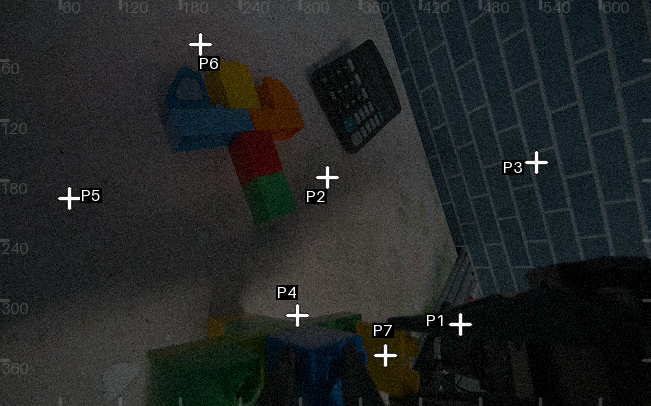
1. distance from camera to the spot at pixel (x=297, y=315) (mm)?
The spot at pixel (x=297, y=315) appears at a camera distance of 243 mm.
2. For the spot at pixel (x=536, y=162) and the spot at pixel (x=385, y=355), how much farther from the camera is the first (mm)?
Relative to the spot at pixel (x=385, y=355), the spot at pixel (x=536, y=162) is further back by 349 mm.
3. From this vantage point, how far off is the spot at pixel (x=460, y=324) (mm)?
Relative to the camera, the spot at pixel (x=460, y=324) sits at a depth of 106 mm.
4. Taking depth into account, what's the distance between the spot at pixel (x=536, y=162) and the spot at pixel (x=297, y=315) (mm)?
The distance of the spot at pixel (x=536, y=162) from the spot at pixel (x=297, y=315) is about 569 mm.
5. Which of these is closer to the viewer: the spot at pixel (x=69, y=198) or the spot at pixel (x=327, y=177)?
Weighing the spot at pixel (x=69, y=198) against the spot at pixel (x=327, y=177) for camera distance, the nearer is the spot at pixel (x=69, y=198).
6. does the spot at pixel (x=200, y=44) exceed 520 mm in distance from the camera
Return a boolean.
false
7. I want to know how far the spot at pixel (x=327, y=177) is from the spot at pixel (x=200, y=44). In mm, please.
The direct distance between the spot at pixel (x=327, y=177) and the spot at pixel (x=200, y=44) works out to 187 mm.
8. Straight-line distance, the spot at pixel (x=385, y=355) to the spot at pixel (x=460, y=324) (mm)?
The Euclidean distance from the spot at pixel (x=385, y=355) to the spot at pixel (x=460, y=324) measures 42 mm.
